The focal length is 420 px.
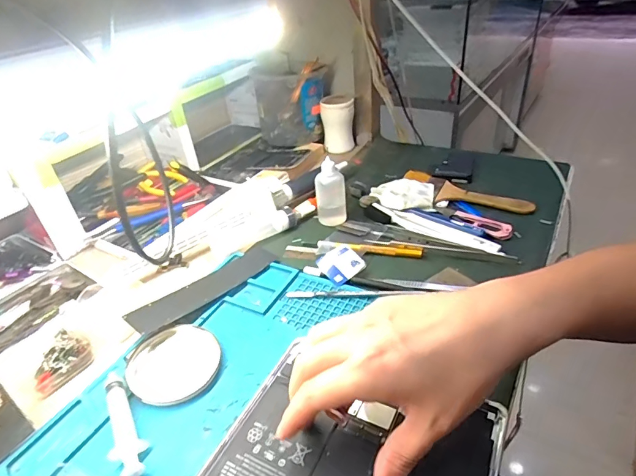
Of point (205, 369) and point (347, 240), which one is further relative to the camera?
point (347, 240)

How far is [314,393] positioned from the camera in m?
0.251

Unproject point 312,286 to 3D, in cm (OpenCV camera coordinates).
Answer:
(-0.5, 4.9, 42.4)

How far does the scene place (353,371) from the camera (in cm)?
23.7

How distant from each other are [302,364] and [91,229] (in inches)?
15.16

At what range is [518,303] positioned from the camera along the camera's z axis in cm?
24.1

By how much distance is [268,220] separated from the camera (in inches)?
20.00

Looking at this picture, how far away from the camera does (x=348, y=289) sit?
412 millimetres

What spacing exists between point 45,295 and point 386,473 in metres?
0.397

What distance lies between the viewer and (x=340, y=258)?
0.441 metres

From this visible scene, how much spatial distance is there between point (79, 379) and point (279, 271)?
0.208m

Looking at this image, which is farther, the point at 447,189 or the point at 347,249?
the point at 447,189

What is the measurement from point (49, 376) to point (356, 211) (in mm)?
366

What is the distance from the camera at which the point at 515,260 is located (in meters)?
0.417

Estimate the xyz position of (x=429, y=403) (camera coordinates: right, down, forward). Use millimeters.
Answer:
(62, 93, 235)

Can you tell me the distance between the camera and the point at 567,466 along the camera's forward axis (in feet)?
3.125

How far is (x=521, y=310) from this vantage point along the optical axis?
237mm

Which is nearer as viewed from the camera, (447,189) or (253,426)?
(253,426)

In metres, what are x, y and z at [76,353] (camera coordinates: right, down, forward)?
(-0.214, 0.103, 0.371)

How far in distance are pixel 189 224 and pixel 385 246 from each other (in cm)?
25.3

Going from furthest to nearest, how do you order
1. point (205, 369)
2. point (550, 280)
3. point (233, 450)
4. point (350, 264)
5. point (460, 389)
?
point (350, 264)
point (205, 369)
point (233, 450)
point (550, 280)
point (460, 389)

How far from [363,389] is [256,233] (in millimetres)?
299

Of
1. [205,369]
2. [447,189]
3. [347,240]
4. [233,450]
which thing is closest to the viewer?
[233,450]
